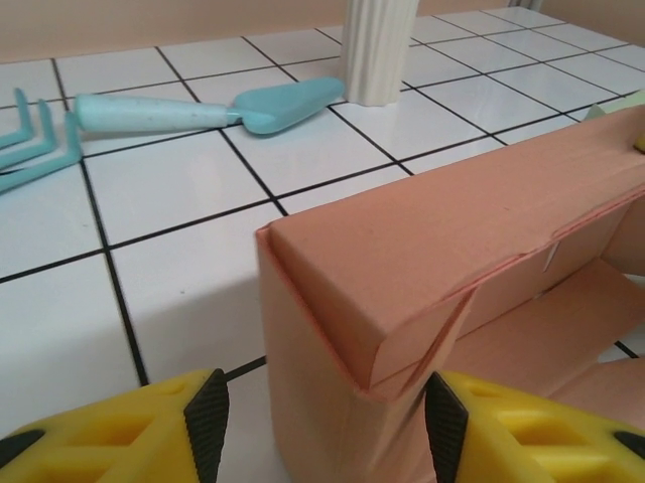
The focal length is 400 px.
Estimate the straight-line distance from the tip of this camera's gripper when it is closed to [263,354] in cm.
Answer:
8.6

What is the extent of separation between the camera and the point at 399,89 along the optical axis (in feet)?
1.180

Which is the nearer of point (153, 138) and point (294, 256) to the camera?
point (294, 256)

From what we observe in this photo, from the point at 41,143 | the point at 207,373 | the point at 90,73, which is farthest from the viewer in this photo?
the point at 90,73

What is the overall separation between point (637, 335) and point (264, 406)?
17.6 cm

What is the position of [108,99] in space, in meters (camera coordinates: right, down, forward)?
(-0.145, -0.099, 0.271)

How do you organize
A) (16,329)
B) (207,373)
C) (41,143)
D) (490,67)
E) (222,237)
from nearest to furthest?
1. (207,373)
2. (16,329)
3. (222,237)
4. (41,143)
5. (490,67)

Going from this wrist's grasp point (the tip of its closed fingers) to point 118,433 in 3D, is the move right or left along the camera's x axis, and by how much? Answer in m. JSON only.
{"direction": "left", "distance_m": 0.038}

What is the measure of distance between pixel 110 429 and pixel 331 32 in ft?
1.725

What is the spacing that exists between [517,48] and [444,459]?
56.0 cm

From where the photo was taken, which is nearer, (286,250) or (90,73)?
(286,250)

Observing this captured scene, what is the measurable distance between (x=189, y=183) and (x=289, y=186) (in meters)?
0.065

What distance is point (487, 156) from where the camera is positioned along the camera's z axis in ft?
0.345

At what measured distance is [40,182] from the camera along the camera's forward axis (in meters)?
0.251

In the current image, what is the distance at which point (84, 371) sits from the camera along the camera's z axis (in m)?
0.164

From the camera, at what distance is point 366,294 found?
66 mm

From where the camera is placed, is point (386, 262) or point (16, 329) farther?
point (16, 329)

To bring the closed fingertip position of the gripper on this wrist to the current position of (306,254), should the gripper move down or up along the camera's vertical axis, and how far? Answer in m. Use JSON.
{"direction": "up", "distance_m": 0.032}

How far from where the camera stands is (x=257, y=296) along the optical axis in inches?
7.79

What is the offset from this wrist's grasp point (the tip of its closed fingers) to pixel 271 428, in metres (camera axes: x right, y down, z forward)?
(-0.020, 0.037, 0.059)

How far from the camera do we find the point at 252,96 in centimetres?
33.5

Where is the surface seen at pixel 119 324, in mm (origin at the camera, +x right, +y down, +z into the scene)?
(-92, 37, 181)

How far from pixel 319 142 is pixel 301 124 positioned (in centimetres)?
3.2

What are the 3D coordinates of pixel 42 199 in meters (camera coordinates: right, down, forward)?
(-0.169, -0.027, 0.240)

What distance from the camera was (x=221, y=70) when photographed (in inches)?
15.49

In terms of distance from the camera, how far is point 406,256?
2.88 inches

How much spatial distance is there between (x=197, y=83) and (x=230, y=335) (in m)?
0.280
